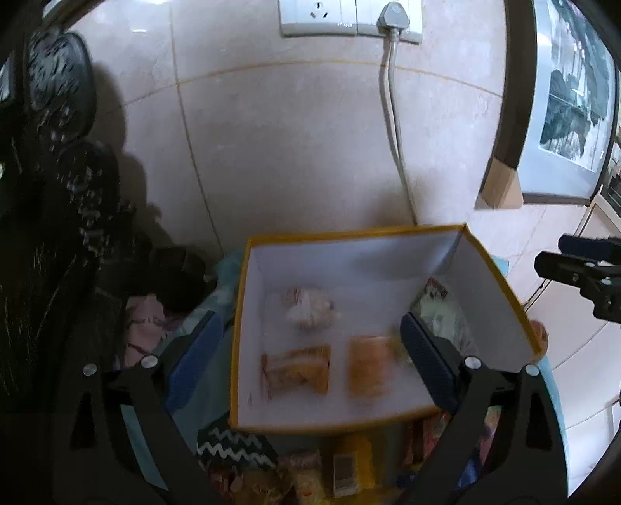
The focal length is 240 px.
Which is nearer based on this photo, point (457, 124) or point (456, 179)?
point (457, 124)

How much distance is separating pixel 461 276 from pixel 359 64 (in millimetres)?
333

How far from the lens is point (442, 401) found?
63mm

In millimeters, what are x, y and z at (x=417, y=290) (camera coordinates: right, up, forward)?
(175, -68, 355)

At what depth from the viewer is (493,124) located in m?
0.26

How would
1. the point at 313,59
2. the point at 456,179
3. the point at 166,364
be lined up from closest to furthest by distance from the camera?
1. the point at 166,364
2. the point at 313,59
3. the point at 456,179

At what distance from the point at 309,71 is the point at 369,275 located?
0.29m

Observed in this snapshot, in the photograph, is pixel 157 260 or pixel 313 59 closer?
pixel 313 59

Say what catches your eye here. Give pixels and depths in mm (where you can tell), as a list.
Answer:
- brown packet (296, 370): 254 mm
- whitish wrapped snack (310, 308): 290 mm
- orange packet (369, 365): 268 mm
- white socket panel (318, 17)

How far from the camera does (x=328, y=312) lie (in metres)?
0.29

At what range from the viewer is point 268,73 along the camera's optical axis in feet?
0.70

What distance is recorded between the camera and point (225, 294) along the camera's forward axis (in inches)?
12.50

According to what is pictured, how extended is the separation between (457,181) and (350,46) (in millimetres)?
270

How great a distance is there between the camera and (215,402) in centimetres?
23.0

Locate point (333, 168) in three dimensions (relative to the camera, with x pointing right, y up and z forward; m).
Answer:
(0.032, 0.107, 0.305)

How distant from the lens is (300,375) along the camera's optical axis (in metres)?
0.25

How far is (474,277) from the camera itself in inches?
11.38

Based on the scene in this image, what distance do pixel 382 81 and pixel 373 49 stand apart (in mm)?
43
